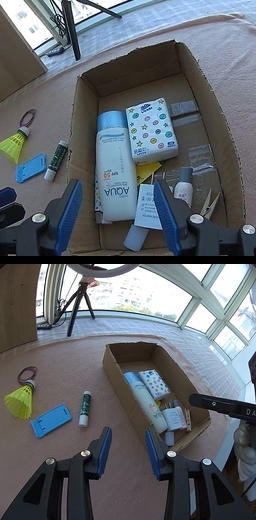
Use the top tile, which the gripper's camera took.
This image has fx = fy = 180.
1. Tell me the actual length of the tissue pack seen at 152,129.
Around 7.2 cm.
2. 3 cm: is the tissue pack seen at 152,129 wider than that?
Yep.
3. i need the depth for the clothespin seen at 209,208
Around 15.7 cm.
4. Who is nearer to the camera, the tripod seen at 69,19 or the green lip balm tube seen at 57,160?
The green lip balm tube.
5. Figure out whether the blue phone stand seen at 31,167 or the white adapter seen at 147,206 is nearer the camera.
The white adapter.
